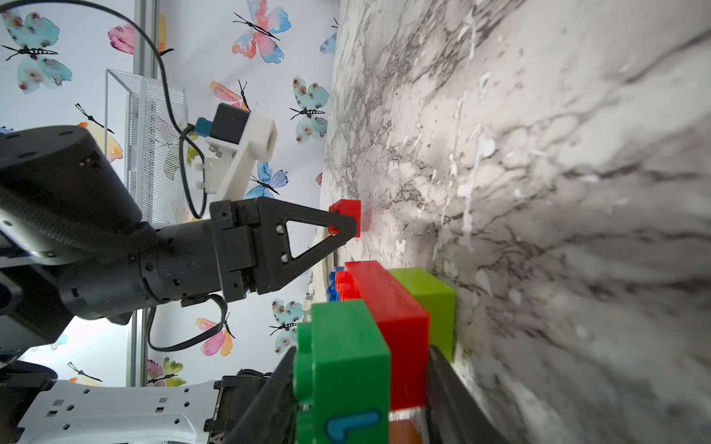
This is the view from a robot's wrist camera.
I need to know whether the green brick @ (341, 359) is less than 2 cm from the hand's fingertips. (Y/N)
N

